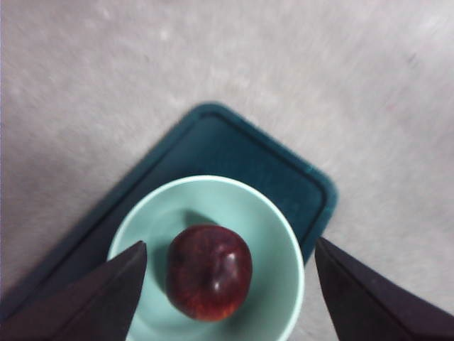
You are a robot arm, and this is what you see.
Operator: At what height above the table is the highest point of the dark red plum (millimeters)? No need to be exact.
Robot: 64
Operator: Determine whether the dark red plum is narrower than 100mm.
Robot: yes
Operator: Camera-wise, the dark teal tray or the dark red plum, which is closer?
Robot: dark red plum
